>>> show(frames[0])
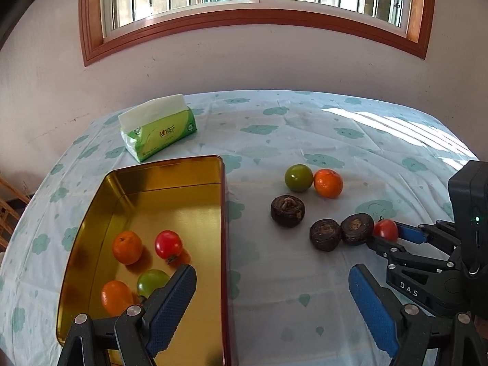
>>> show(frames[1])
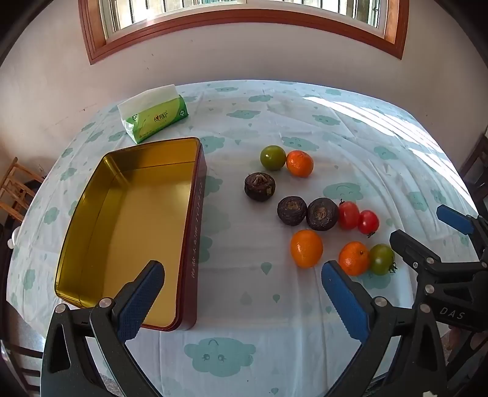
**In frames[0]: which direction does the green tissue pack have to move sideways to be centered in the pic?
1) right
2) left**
1

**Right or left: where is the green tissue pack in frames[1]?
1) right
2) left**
2

